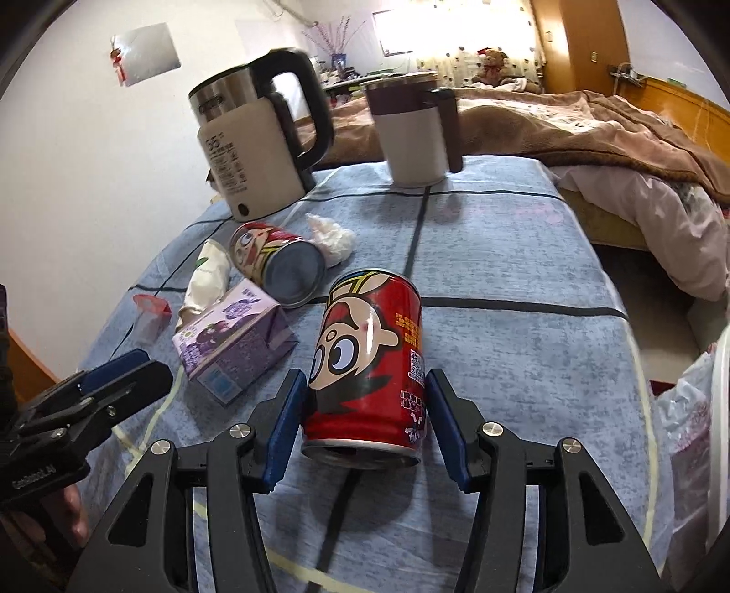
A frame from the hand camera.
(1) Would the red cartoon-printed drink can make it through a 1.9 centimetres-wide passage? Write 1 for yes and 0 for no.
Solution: 0
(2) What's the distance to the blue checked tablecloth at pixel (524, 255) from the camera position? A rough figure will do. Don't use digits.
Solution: Eighteen centimetres.
